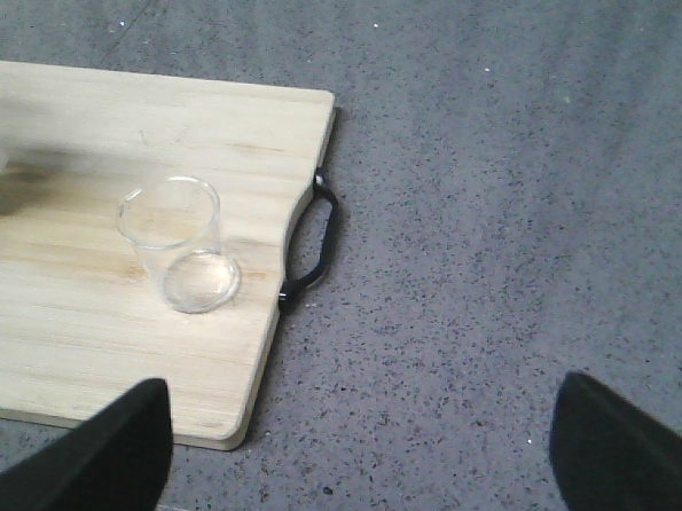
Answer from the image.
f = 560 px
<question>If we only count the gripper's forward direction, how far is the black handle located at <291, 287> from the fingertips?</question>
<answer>About 0.198 m</answer>
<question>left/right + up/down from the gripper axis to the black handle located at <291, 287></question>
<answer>0.043 m left; 0.055 m down</answer>
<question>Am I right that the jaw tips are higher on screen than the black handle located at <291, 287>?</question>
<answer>No</answer>
